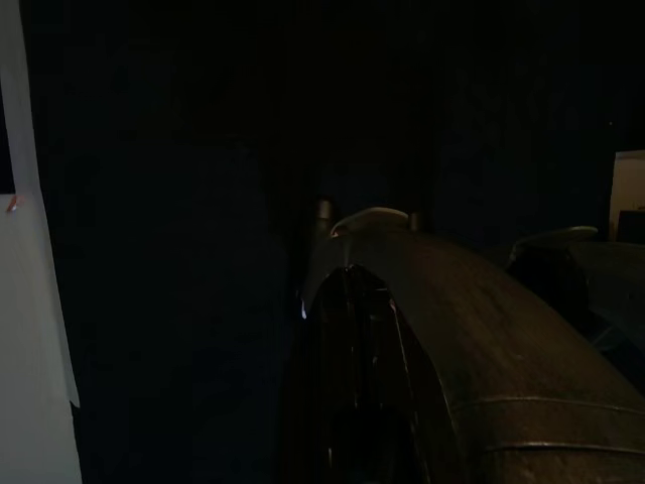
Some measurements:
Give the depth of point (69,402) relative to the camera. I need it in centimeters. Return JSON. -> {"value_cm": 64.4}
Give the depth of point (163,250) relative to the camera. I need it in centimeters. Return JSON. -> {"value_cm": 62.4}
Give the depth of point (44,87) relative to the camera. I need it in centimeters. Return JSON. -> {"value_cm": 56.1}
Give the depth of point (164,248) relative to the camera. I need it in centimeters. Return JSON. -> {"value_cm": 62.3}
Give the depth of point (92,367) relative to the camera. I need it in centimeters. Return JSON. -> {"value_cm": 64.3}
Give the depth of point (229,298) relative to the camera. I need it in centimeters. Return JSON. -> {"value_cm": 65.0}
